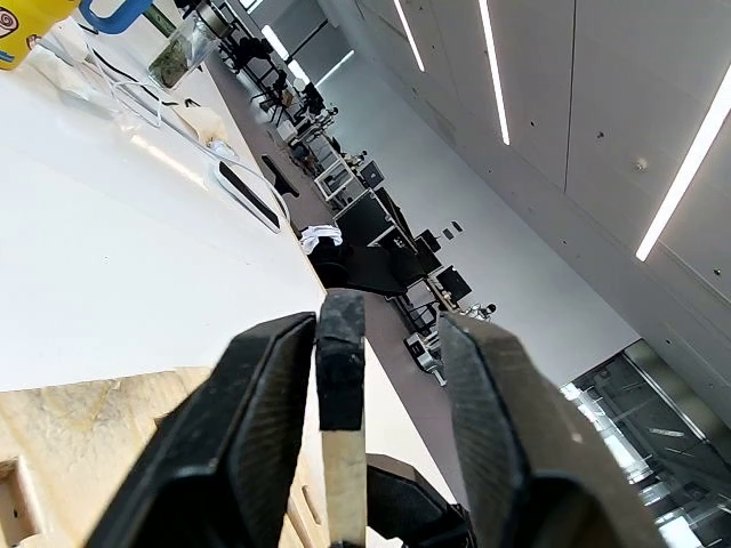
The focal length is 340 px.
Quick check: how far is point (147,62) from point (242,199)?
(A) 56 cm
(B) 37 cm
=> B
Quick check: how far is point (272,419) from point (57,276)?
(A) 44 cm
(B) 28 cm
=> B
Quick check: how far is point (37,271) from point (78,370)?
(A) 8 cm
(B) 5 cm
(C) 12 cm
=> A
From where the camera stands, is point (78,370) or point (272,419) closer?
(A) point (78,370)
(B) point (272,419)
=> B
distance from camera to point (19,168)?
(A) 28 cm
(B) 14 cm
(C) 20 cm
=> A
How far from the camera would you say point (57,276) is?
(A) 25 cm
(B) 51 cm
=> A
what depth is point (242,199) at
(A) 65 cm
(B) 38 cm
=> A
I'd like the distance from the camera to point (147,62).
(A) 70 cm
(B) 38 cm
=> A
